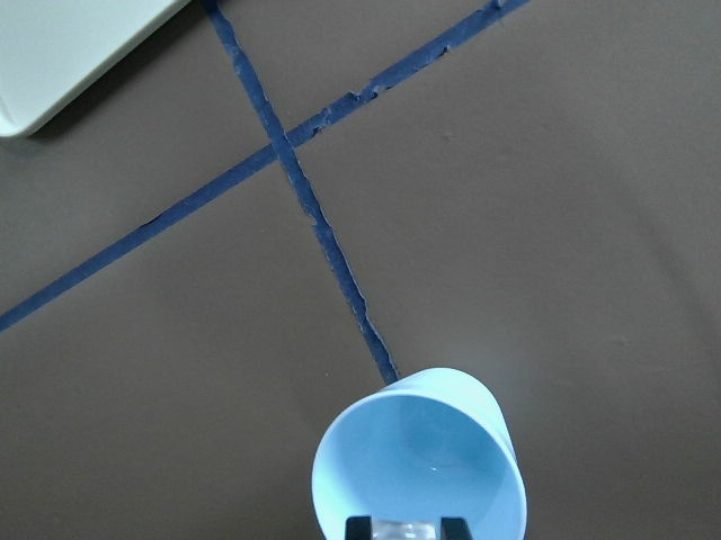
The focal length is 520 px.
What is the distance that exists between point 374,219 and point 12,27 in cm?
27.6

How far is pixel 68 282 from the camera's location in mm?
335

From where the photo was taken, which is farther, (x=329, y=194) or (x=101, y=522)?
(x=101, y=522)

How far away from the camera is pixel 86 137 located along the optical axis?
32.4 cm

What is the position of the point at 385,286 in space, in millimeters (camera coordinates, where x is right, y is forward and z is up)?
(12, 271, -9)

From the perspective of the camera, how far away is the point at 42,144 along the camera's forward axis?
0.335 metres

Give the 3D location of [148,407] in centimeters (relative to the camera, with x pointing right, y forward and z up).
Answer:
(-13.1, 32.0, -8.6)

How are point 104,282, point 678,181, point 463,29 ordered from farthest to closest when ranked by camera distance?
point 104,282 > point 463,29 > point 678,181

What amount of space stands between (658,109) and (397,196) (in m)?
0.123

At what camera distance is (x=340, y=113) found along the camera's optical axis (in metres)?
0.273

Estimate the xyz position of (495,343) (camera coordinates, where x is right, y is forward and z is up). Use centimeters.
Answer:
(6.5, 25.6, -3.7)

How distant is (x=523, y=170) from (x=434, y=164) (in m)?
0.043

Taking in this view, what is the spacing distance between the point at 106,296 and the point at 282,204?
0.133 metres

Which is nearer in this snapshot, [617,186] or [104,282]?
[617,186]

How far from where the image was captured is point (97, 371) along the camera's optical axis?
13.02 inches

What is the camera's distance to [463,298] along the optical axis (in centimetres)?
25.9

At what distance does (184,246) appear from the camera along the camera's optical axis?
307mm

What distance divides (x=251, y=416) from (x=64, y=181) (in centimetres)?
19.1

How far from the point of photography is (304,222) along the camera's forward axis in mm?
283

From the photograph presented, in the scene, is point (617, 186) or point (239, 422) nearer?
point (617, 186)

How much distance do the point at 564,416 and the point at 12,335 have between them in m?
0.349

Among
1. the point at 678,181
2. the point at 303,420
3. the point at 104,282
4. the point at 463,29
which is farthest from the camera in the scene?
the point at 104,282

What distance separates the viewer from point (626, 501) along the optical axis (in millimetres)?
241
